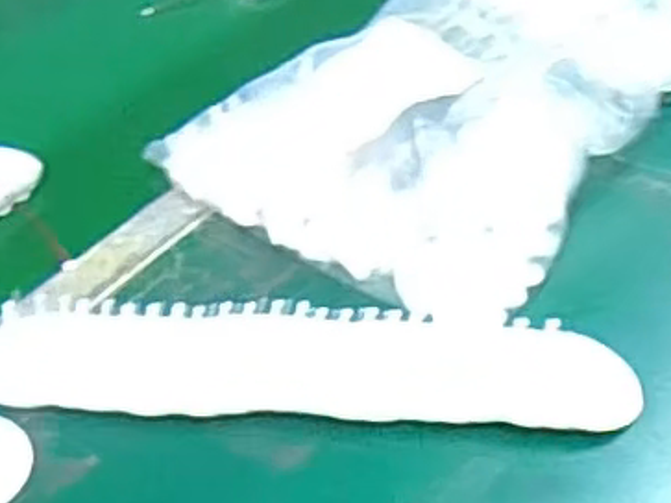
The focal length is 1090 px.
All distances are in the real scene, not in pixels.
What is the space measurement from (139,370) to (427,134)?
0.21m

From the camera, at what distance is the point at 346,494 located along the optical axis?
502mm

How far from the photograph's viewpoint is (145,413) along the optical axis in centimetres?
54.2

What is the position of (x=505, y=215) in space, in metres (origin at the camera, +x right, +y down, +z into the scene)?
(0.102, -0.022, 0.657)

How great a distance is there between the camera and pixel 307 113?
67.9 centimetres

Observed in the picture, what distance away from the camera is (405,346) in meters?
0.55

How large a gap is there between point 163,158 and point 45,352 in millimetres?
194

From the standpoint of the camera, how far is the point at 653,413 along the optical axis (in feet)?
1.77

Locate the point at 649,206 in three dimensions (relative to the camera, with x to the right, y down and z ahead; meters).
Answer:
(0.194, -0.028, 0.674)

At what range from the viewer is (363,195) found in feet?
2.17

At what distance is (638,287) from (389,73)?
199 mm

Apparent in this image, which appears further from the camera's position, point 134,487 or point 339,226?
point 339,226

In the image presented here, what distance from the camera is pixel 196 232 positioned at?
666 mm

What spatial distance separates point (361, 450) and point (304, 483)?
0.111 feet

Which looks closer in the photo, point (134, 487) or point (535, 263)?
point (134, 487)

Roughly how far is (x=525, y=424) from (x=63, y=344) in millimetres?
235

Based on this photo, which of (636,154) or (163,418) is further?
(636,154)

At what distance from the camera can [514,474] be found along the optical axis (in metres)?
0.51

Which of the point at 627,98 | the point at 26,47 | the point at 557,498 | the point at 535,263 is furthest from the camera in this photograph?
the point at 26,47

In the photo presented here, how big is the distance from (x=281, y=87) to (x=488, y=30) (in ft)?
0.44

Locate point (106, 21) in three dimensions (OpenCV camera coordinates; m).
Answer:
(-0.183, -0.184, 0.868)

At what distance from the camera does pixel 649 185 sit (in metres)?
0.69

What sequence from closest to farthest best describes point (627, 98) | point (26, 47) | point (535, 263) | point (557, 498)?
point (557, 498)
point (535, 263)
point (627, 98)
point (26, 47)
